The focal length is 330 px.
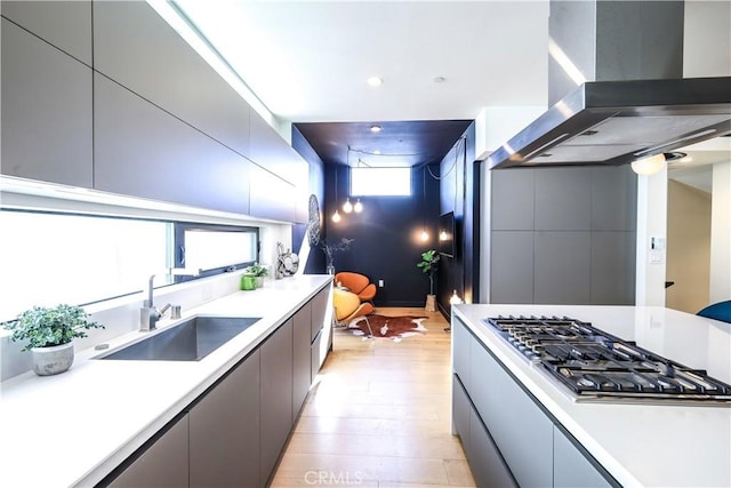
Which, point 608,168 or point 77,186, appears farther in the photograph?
point 608,168

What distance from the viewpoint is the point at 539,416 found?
3.36 ft

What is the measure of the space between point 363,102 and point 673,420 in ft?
10.4

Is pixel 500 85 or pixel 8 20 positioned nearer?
pixel 8 20

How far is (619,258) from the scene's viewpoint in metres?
3.77

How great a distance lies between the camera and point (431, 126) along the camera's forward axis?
4.24m

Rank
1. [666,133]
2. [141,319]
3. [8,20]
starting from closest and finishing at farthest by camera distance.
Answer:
[8,20] < [666,133] < [141,319]

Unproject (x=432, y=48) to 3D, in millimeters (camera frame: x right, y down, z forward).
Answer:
(478, -1396, 2338)

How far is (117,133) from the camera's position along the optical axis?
3.71ft

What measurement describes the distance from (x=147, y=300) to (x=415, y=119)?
320 cm

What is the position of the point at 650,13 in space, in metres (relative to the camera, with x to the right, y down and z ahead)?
(1.10, -0.89, 1.26)

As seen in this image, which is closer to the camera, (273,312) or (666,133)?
(666,133)

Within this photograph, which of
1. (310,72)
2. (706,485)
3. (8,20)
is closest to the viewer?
(706,485)

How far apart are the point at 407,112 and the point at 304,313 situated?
2396 mm

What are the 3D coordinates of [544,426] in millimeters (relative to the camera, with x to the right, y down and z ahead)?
(543, 555, 993)

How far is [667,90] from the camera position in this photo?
38.9 inches

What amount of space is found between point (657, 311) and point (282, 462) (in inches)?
101

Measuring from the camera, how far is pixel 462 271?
4.66 meters

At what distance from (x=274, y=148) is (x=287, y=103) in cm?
74

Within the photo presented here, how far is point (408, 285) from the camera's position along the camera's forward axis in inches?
270

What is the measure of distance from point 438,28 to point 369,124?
6.78 feet

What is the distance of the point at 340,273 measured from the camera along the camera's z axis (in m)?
6.58

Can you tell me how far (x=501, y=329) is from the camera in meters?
1.66
